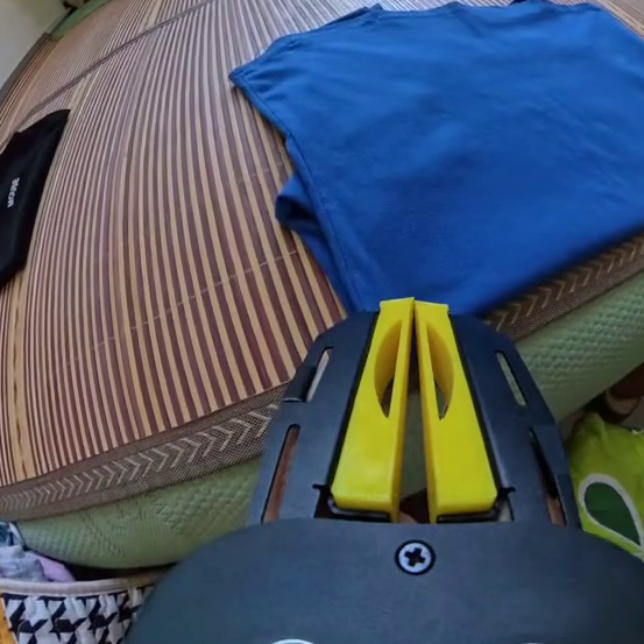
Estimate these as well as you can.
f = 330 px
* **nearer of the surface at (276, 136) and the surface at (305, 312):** the surface at (305, 312)
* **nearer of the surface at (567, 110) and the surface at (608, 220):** the surface at (608, 220)
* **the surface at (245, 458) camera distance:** 22.0 centimetres
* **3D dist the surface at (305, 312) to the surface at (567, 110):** 34.8 centimetres
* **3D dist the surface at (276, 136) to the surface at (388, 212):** 16.0 centimetres
